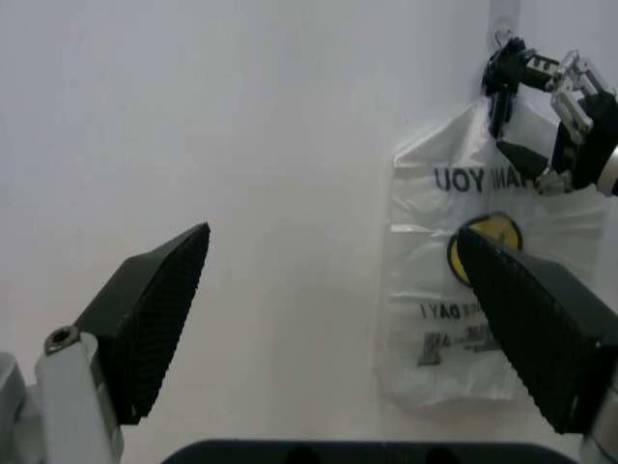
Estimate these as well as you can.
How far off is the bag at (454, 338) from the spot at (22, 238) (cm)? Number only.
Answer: 67.7
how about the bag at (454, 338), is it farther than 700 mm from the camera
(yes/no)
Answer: no
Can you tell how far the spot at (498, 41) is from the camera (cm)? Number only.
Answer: 43.5
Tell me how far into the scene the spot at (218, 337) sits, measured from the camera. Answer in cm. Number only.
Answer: 51.0
